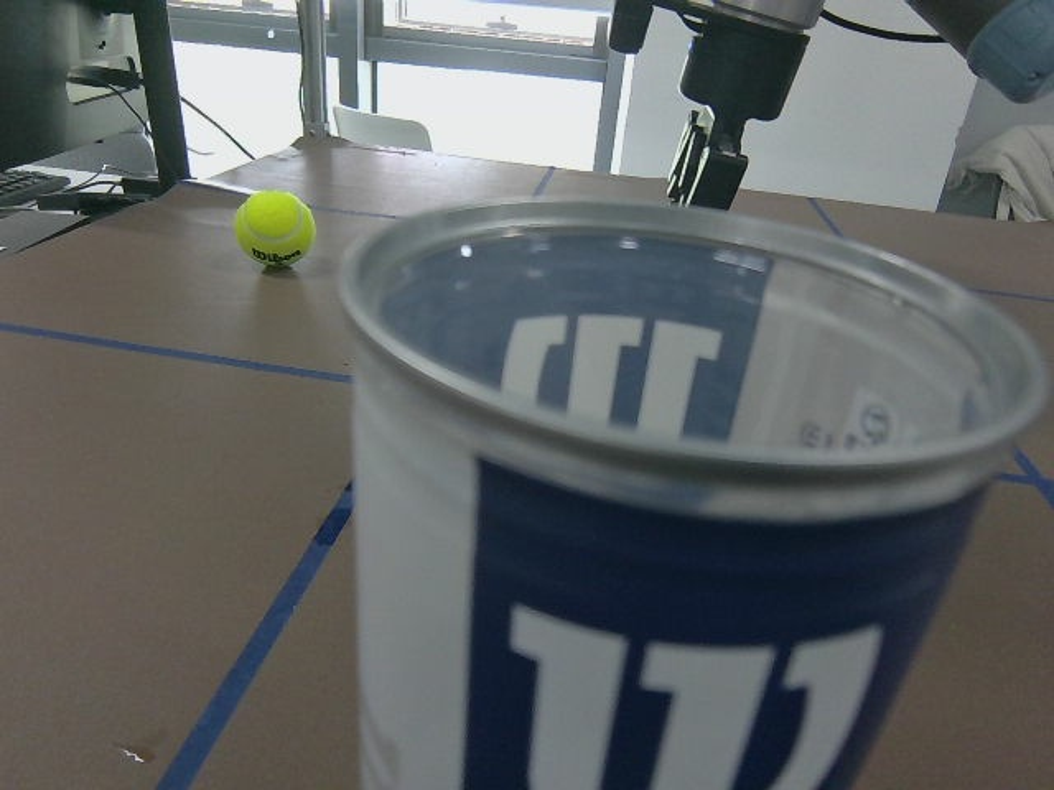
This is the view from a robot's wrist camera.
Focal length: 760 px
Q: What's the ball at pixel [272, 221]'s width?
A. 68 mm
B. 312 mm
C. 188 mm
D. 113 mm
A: A.
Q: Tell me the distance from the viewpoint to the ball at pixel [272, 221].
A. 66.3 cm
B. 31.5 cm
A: A.
